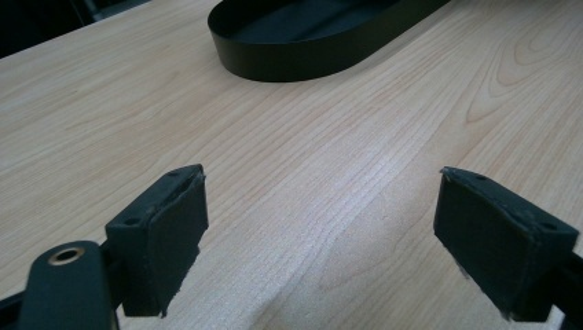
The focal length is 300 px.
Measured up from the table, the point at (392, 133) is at 0 centimetres.
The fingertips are 4 centimetres off the table.
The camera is 13 centimetres above the table.
